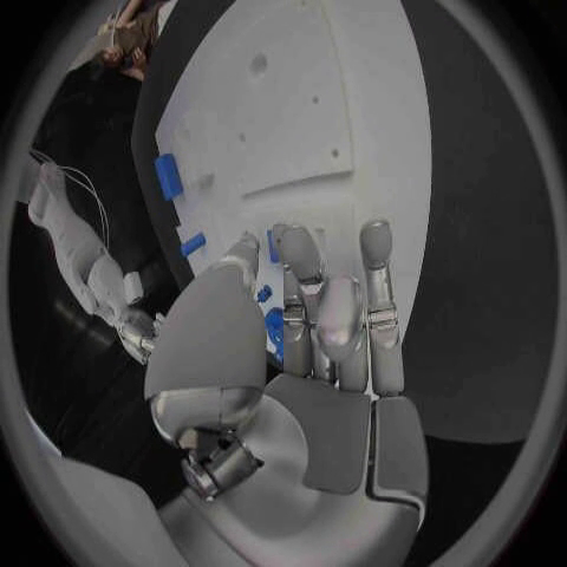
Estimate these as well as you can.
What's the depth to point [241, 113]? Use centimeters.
Point [241, 113] sits about 11.2 cm away.
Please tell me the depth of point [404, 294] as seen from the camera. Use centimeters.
Around 11.5 cm.
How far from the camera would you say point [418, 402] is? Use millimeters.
Point [418, 402] sits about 159 mm away.
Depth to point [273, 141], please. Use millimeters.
It's about 111 mm away.
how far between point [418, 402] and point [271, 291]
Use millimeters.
approx 245 mm
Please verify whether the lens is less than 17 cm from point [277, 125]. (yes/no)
Yes.
